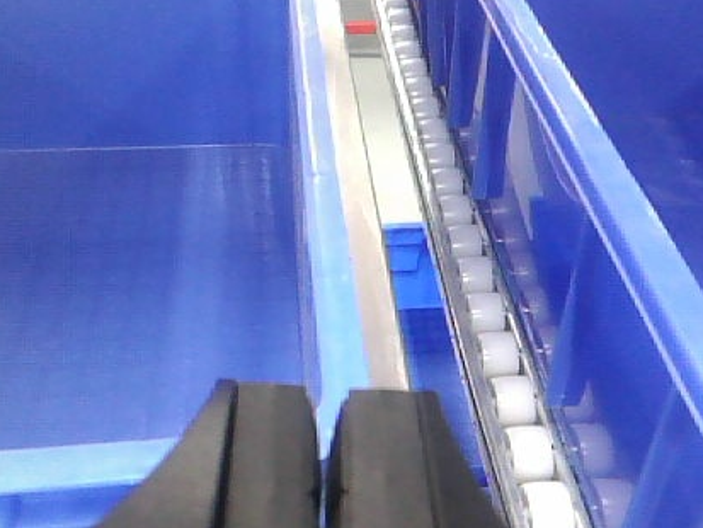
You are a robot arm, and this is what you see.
Depth to the spot at (x=514, y=154), please.
(A) 89.8 inches (B) 20.3 inches (C) 42.7 inches
B
Is the gap between the camera and the spot at (x=571, y=324) smaller than 20 inches?
(A) Yes (B) No
A
The spot at (x=261, y=94) is less than 19 inches from camera, true?
(A) Yes (B) No
B
How far apart, point to point, are the spot at (x=261, y=94) and the spot at (x=72, y=132)?
(A) 3.2 inches (B) 1.8 inches (C) 5.7 inches (D) 1.0 inches
C
What's the distance to the spot at (x=152, y=295) from the camera position?
(A) 37.1 inches (B) 123.8 inches (C) 20.3 inches (D) 67.7 inches
C
